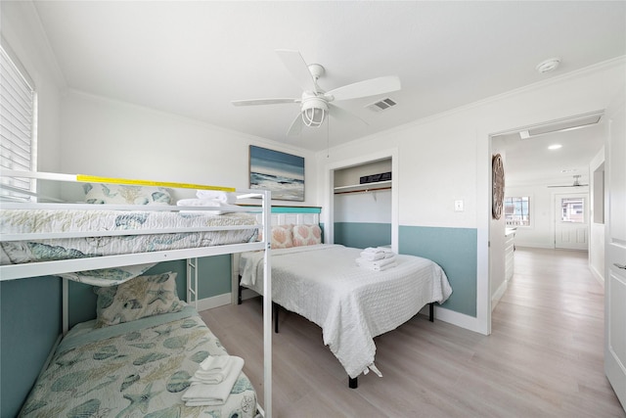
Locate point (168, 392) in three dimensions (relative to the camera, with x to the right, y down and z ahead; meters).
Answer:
(-0.71, 0.91, 1.14)

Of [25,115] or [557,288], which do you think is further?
[557,288]

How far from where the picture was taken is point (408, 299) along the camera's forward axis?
2057 millimetres

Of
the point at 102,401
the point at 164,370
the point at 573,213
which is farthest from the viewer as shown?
the point at 573,213

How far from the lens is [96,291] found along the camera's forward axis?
80.4 inches

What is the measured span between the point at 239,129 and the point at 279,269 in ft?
6.55

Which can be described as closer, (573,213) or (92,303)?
(92,303)

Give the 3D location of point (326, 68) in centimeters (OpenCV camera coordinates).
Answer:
(10, -110, 180)

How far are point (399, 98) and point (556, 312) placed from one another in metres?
3.14

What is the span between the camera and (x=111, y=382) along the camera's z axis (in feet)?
3.95

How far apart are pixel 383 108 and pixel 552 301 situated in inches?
135

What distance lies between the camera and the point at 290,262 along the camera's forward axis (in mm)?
2449

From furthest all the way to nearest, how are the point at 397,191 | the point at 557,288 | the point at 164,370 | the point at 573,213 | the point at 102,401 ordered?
the point at 573,213
the point at 557,288
the point at 397,191
the point at 164,370
the point at 102,401

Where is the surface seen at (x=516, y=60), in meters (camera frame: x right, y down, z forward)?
(1.53, -1.11, 1.72)

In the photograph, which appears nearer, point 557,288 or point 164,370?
point 164,370

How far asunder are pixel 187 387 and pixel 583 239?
10692 mm

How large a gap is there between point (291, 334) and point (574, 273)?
224 inches

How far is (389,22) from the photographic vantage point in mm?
1397

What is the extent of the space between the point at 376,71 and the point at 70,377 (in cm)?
278

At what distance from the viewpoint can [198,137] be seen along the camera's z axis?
289cm

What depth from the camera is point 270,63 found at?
5.80 ft

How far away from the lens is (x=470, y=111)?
2.45 meters

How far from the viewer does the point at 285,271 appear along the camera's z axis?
2.23 m
